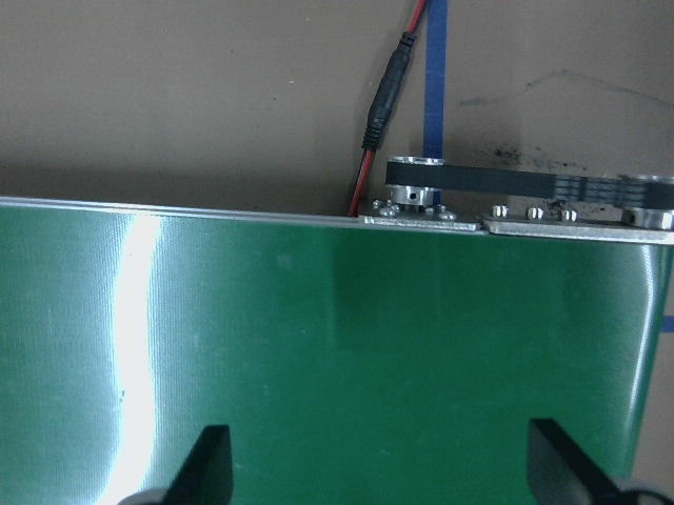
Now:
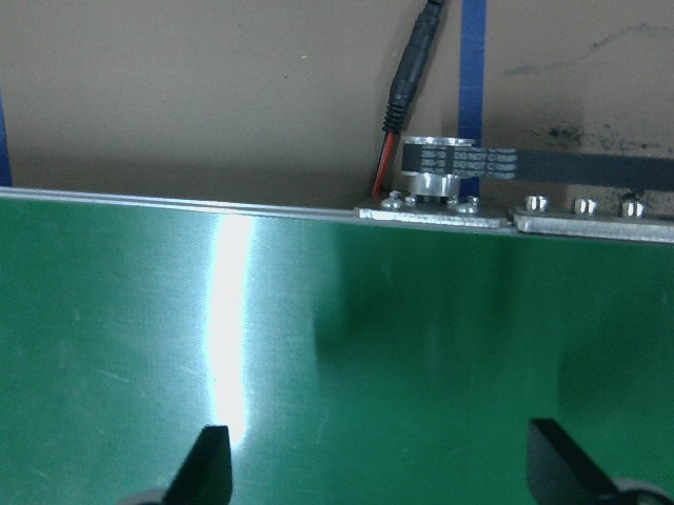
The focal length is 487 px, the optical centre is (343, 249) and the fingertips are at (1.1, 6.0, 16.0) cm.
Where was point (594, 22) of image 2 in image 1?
[528, 67]
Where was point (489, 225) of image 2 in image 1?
[468, 228]
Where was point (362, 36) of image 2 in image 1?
[344, 67]
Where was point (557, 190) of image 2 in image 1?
[501, 200]
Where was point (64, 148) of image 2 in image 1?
[50, 157]
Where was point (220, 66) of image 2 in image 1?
[213, 87]
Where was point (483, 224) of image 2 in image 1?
[463, 228]
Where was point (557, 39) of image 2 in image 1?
[501, 79]
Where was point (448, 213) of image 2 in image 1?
[433, 219]
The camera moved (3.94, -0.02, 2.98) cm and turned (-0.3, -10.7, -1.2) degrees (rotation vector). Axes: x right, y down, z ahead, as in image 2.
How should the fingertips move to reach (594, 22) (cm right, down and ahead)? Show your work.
Same point in image 1: (528, 67)
Lens distortion: small
Corrected for the turn = (528, 67) rotated by (0.3, 10.7, 1.2) degrees = (646, 52)
Shift in x = 646 − 594 = 52 px
Pixels from centre = 646 − 343 = 303 px
Depth = (focal length × move right − pixels from centre × move ahead) / shift = (487 × 3.94 − 303 × 2.98) / 52 = (1918.78 − 902.94) / 52 = 1015.84 / 52 = 19.5 cm
Right of the camera = (x − centre x) × depth / focal length = (594 − 343) × 19.5 / 487 = 10.1 cm
Down from the camera = (y − centre y) × depth / focal length = (22 − 249) × 19.5 / 487 = -9.1 cm
Offset = (right, down, depth) − fingertips = (10.1, -9.1, 19.5) − (1.1, 6.0, 16.0) = (9.0, -15.1, 3.5) cm
Between the fingers? no
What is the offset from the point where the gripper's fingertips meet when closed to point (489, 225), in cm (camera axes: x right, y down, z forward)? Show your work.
Same point in image 1: (468, 228)
Lens distortion: small
Corrected for the turn = (468, 228) rotated by (0.3, 10.7, 1.2) degrees = (572, 228)
Shift in x = 572 − 489 = 83 px
Pixels from centre = 572 − 343 = 229 px
Depth = (focal length × move right − pixels from centre × move ahead) / shift = (487 × 3.94 − 229 × 2.98) / 83 = (1918.78 − 682.42) / 83 = 1236.36 / 83 = 14.9 cm
Right of the camera = (x − centre x) × depth / focal length = (489 − 343) × 14.9 / 487 = 4.5 cm
Down from the camera = (y − centre y) × depth / focal length = (225 − 249) × 14.9 / 487 = -0.7 cm
Offset = (right, down, depth) − fingertips = (4.5, -0.7, 14.9) − (1.1, 6.0, 16.0) = (3.4, -6.7, -1.1) cm
Between the fingers? no
